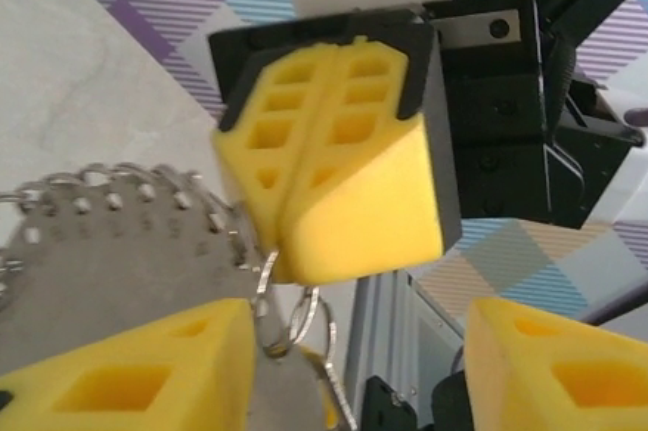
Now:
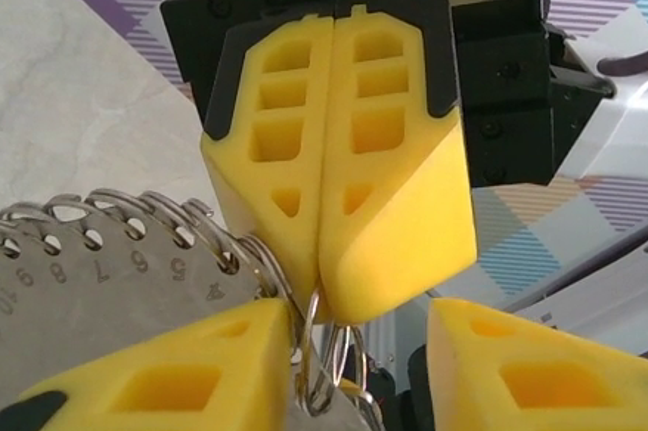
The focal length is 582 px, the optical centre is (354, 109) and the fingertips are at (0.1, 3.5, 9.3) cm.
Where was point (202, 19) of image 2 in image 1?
[242, 51]
